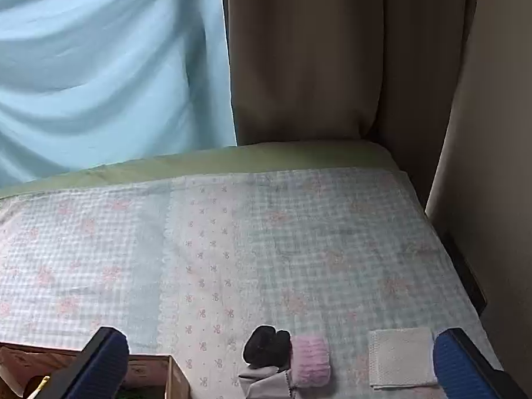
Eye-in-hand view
### Hey, how wide's the pink ribbed fabric roll at <311, 365> in m?
0.055

### I need the actual distance from the blue-and-white checked bedspread at <278, 239> to the black bundled sock at <267, 345>, not the on-screen one. Answer in m.
0.236

### For this photo, is the folded white square cloth at <400, 358> or the blue-and-white checked bedspread at <278, 239> closer to the camera?
folded white square cloth

### What's the camera's distance to the flat grey cloth at <267, 389> in m?
0.486

